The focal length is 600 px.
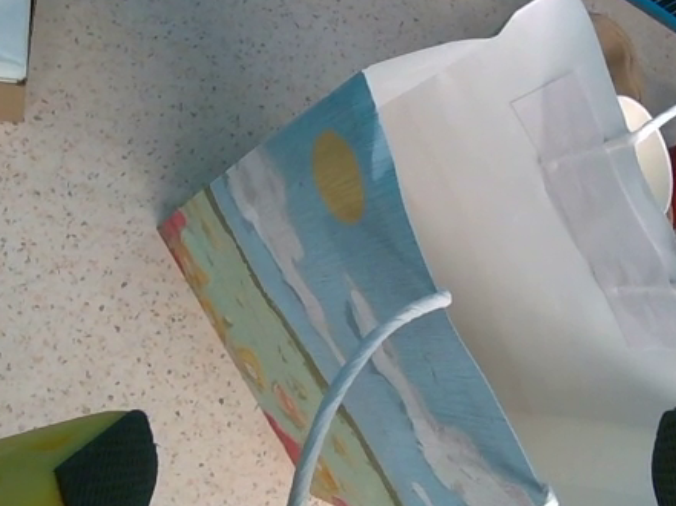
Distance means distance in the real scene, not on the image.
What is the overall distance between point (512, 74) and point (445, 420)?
131 mm

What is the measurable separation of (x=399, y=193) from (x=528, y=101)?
3.97 inches

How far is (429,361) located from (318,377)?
114 millimetres

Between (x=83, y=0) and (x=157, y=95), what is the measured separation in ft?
0.25

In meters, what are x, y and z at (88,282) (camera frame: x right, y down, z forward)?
(-0.150, 0.018, 0.376)

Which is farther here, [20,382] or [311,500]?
[311,500]

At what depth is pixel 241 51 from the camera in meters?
0.44

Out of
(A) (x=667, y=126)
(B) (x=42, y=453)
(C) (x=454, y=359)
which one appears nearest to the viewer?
(B) (x=42, y=453)

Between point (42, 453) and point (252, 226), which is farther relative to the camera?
point (252, 226)

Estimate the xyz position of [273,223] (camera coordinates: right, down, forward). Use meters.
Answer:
(-0.026, -0.012, 0.247)

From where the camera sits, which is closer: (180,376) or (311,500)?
(180,376)

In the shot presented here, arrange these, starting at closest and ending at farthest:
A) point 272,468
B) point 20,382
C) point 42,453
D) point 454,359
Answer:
point 42,453 < point 454,359 < point 20,382 < point 272,468

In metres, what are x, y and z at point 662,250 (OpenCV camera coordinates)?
(0.132, -0.001, 0.230)

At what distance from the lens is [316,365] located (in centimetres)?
28.3

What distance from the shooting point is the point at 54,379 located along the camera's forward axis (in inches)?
14.23

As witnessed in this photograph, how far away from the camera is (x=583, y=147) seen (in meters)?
0.23

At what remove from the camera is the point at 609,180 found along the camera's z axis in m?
0.23

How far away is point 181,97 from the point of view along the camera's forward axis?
1.372ft

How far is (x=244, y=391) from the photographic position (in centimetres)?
41.0

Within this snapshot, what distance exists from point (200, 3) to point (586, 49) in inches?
12.20

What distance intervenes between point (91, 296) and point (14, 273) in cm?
4.3

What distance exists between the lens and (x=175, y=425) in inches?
15.27

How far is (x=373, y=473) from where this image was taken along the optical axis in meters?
0.29
